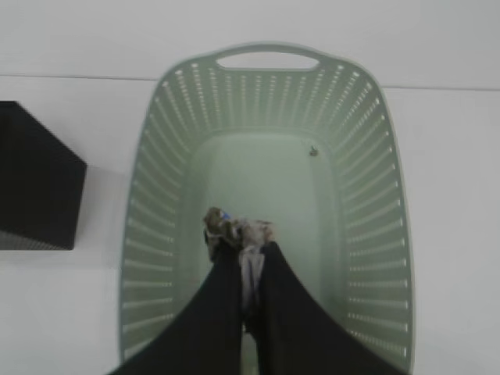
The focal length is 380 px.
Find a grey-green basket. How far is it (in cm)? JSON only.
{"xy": [157, 180], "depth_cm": 25.4}
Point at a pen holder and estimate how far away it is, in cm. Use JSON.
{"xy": [35, 180], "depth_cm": 23.3}
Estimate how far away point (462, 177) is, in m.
0.313
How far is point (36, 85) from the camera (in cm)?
33.6
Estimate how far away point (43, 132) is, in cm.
23.9
